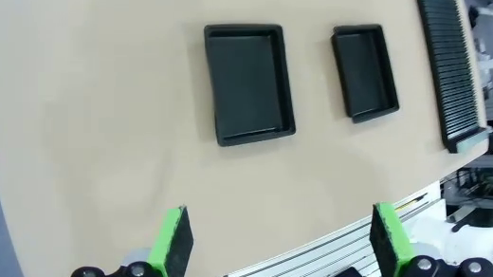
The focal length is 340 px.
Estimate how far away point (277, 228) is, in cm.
57.8
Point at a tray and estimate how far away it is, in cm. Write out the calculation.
Pixel: (246, 54)
Edges: (213, 86), (287, 77)
Size in the image = √((287 - 213)² + (86 - 77)²) = 75 px
Actual size ≈ 12.7 cm
Depth = focal length × actual size / size in the image = 340 × 12.7 / 75 = 57.6 cm
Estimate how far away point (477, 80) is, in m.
0.935
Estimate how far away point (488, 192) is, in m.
1.891
